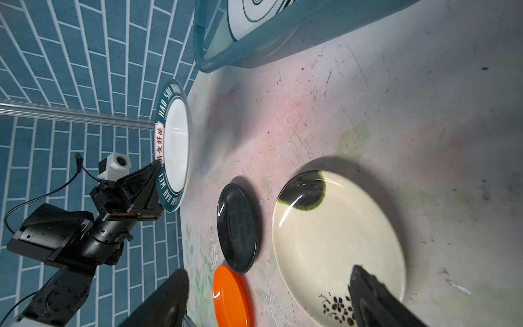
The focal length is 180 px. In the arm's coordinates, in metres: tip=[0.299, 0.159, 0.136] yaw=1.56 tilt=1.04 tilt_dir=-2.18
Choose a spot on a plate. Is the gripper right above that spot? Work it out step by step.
Plate: pixel (175, 147)
Where the gripper would land: (372, 234)
Offset right in the image: about -0.241 m
Offset up in the image: about 0.091 m
Image right, in the arm's axes = (cos(yaw), sin(yaw)) = (cos(1.56), sin(1.56)) = (0.011, 1.000)
Image up, in the arm's axes = (-sin(yaw), cos(yaw)) = (-1.000, 0.011)
Move = offset right * image right + offset up * image up = -0.241 * (0.011, 1.000) + 0.091 * (-1.000, 0.011) = (-0.094, -0.240) m
Target = tip + move = (0.299, 0.159) + (-0.094, -0.240) = (0.205, -0.081) m
Length of the move = sqrt((-0.094)^2 + (-0.240)^2) = 0.258 m
Lined up (within 0.02 m)? 0.258 >= 0.02, so no
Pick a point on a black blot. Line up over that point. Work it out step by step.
Black blot: pixel (304, 192)
Where the gripper would land: (372, 234)
Offset right in the image: about -0.070 m
Offset up in the image: about 0.030 m
Image right, in the arm's axes = (cos(yaw), sin(yaw)) = (cos(1.56), sin(1.56)) = (0.011, 1.000)
Image up, in the arm's axes = (-sin(yaw), cos(yaw)) = (-1.000, 0.011)
Move = offset right * image right + offset up * image up = -0.070 * (0.011, 1.000) + 0.030 * (-1.000, 0.011) = (-0.031, -0.070) m
Target = tip + move = (0.299, 0.159) + (-0.031, -0.070) = (0.268, 0.089) m
Length of the move = sqrt((-0.031)^2 + (-0.070)^2) = 0.077 m
Lined up before moving (within 0.02 m)? 0.077 >= 0.02, so no
